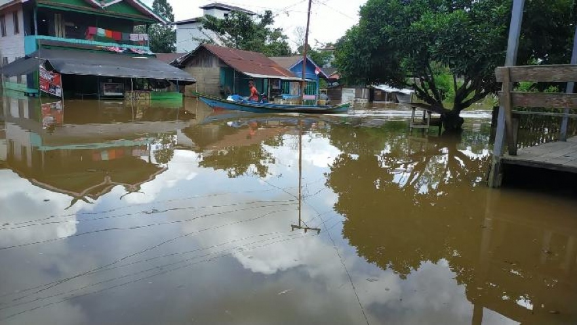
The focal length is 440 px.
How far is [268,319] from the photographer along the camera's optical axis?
3.38 meters

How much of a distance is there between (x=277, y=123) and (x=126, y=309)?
48.1 ft

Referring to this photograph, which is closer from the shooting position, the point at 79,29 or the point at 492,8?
the point at 492,8

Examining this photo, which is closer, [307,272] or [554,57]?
[307,272]

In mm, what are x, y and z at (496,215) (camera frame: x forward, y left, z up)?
(6141, -2938, -750)

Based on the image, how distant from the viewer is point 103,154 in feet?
30.5

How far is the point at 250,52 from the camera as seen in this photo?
3312cm

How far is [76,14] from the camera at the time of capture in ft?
79.4

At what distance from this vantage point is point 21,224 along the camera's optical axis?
508 cm

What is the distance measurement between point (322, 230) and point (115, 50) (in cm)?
2312

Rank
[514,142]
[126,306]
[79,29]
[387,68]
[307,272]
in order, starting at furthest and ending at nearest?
[79,29], [387,68], [514,142], [307,272], [126,306]

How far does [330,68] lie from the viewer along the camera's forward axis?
42938 mm

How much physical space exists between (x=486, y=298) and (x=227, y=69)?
93.8 feet

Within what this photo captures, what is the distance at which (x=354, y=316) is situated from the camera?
3.47 m

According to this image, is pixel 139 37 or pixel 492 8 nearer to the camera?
pixel 492 8

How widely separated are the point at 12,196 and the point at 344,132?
11.3m

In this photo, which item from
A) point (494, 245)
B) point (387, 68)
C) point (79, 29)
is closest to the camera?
point (494, 245)

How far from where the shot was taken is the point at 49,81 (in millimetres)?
22156

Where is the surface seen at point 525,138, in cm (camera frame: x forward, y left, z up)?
(1041, -567, 56)

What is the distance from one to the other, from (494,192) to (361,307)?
476cm

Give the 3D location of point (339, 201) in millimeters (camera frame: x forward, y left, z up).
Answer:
(6688, -781, -595)

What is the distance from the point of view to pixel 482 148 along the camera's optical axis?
1297cm

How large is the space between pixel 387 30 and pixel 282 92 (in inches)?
813
